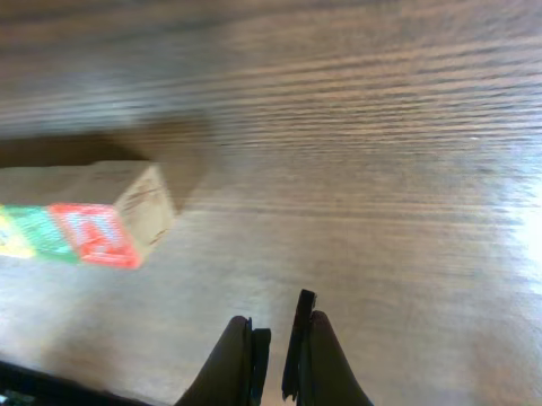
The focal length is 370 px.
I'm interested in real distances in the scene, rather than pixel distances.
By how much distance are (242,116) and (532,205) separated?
92mm

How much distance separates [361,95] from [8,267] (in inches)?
10.48

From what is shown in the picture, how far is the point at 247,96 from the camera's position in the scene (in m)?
0.12

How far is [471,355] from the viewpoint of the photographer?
0.529 ft

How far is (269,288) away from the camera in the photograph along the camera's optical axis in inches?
6.83

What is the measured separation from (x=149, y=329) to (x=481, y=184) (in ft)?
0.70

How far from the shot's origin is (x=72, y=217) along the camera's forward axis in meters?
0.13

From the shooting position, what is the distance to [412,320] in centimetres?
15.8

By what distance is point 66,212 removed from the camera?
13.1 centimetres

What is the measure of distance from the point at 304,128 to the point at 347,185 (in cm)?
2.5

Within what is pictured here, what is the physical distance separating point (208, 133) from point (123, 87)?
0.03 m

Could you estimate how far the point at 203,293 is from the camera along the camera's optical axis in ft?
0.63

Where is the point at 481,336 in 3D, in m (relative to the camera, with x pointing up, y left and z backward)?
(-0.054, -0.086, -0.152)

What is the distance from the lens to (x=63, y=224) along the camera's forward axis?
13.6 centimetres

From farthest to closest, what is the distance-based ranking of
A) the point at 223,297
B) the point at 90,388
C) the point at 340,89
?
the point at 90,388 → the point at 223,297 → the point at 340,89

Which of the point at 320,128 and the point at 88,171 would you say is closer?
the point at 320,128

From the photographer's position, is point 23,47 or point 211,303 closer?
point 23,47

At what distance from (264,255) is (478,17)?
0.11 meters

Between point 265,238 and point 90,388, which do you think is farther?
point 90,388

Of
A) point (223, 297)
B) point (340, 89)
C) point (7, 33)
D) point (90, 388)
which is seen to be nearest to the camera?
point (340, 89)

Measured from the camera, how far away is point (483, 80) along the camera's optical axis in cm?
9.4

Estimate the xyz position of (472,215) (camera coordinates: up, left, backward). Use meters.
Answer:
(-0.004, -0.064, -0.119)

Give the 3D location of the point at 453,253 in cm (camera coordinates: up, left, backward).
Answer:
(-1.8, -6.3, -13.0)
